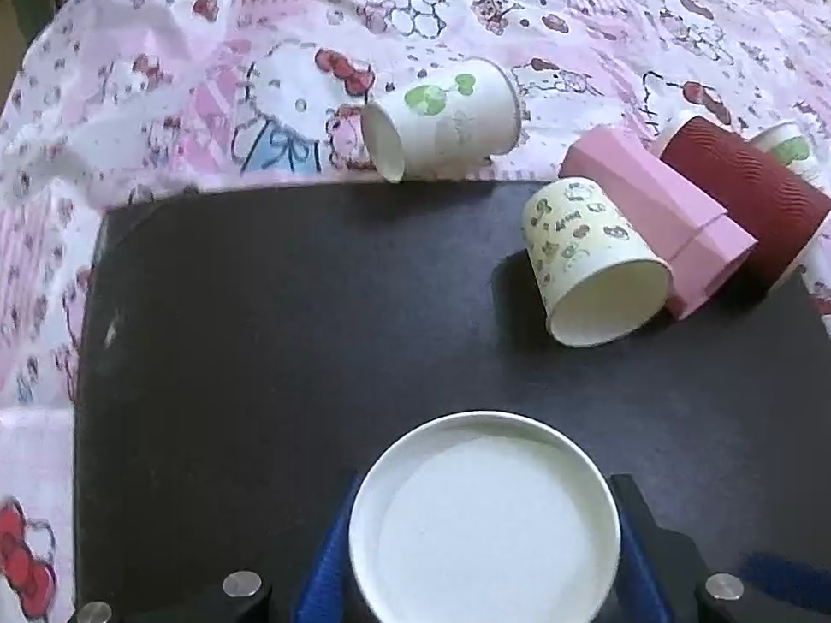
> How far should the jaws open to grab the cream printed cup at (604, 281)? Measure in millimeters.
Roughly 58 mm
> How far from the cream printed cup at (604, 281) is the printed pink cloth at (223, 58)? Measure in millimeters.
Roughly 321 mm
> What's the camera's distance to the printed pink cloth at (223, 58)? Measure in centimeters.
Roughly 31.8 cm
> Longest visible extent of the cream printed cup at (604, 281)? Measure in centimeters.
Roughly 9.1 cm
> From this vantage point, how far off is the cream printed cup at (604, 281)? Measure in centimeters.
Roughly 24.7 cm
